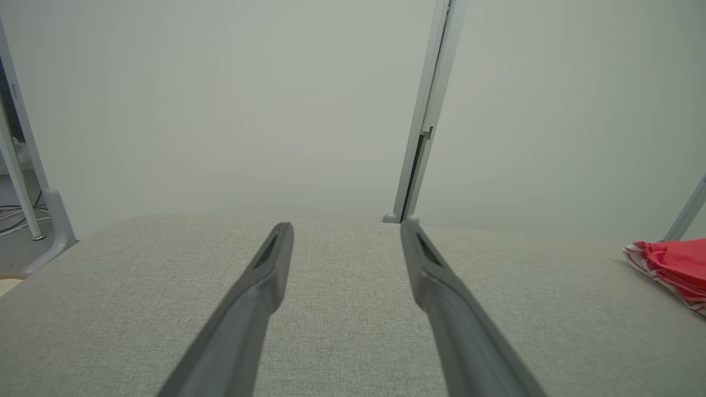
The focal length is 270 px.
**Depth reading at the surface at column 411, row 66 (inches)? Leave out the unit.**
25.0

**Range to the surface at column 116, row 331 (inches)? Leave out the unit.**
8.6

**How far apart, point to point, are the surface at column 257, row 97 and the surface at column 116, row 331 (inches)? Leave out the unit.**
22.0

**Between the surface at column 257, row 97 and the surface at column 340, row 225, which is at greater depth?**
surface at column 257, row 97

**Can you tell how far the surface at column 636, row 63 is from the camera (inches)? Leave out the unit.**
25.5

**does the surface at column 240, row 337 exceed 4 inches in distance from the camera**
No.

